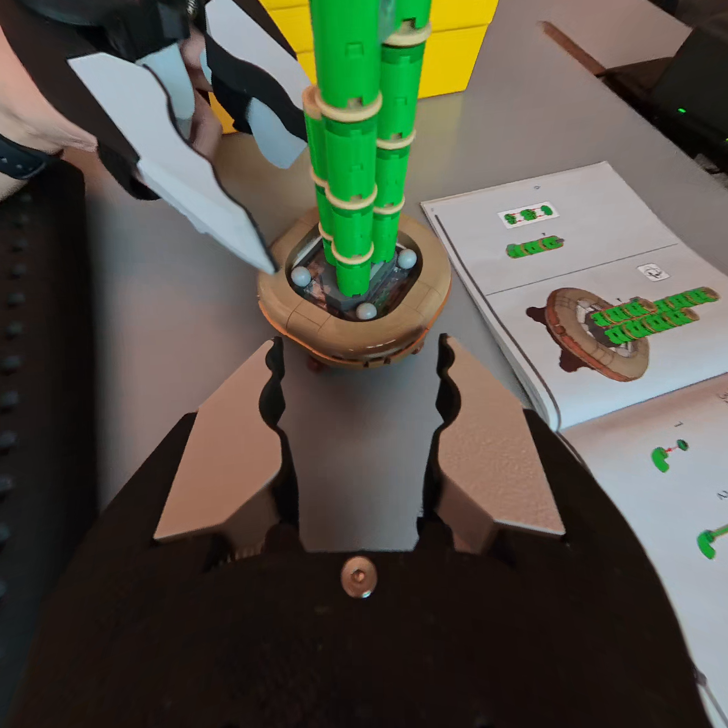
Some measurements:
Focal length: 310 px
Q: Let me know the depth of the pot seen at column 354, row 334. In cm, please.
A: 14.0
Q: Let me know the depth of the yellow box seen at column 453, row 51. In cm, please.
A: 27.6
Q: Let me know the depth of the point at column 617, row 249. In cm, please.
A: 23.0
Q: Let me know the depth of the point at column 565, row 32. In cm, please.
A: 36.6
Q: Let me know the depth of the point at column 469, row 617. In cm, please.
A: 4.6
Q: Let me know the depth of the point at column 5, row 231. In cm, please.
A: 19.9
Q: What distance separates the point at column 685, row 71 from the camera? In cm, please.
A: 27.6
